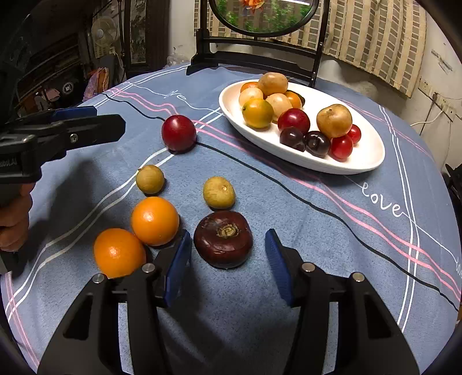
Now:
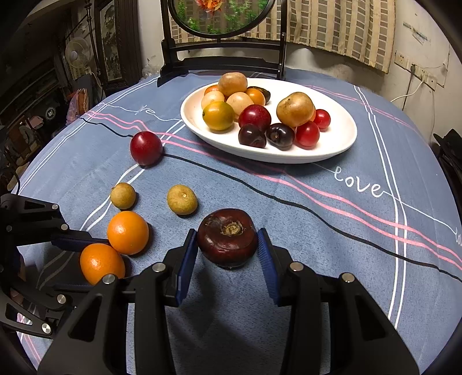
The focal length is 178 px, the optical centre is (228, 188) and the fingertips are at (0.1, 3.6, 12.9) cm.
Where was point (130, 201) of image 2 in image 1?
[158, 186]
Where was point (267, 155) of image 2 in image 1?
[308, 160]
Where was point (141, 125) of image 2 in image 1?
[171, 109]
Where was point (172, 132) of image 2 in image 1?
[206, 121]
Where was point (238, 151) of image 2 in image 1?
[280, 151]
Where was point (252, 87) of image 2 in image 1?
[289, 90]
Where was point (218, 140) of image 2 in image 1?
[262, 137]
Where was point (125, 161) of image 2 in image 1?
[153, 144]
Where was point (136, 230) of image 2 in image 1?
[167, 219]
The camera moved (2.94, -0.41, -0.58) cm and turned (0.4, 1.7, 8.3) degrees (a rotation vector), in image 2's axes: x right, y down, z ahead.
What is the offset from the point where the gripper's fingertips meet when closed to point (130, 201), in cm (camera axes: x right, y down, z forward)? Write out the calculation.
Match in image 1: (158, 186)
Lens distortion: too large to triangulate
Estimated depth ≈ 15.4 cm
Right of the camera ≈ -9.6 cm
Down from the camera ≈ 1.3 cm
Offset = (right, down, depth) - fingertips = (-9.6, 1.3, 15.4) - (0.1, 3.6, 12.9) = (-9.7, -2.3, 2.5) cm
Between the fingers? no
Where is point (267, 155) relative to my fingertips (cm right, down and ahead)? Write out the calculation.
Match in image 1: (308, 160)
Lens distortion: too large to triangulate
Estimated depth ≈ 15.1 cm
Right of the camera = (x - centre x) · depth / focal length = (267 - 228) · 15.1 / 178 = 3.3 cm
Down from the camera = (y - centre y) · depth / focal length = (155 - 188) · 15.1 / 178 = -2.8 cm
Offset = (right, down, depth) - fingertips = (3.3, -2.8, 15.1) - (0.1, 3.6, 12.9) = (3.2, -6.4, 2.2) cm
Between the fingers? no
